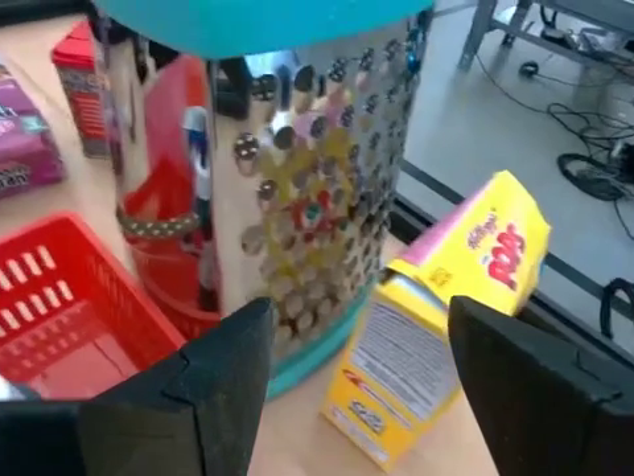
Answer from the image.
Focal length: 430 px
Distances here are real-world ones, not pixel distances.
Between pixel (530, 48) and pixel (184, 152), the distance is 337 cm.
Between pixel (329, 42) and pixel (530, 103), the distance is 260 cm.
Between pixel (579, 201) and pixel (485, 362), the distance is 202 cm.
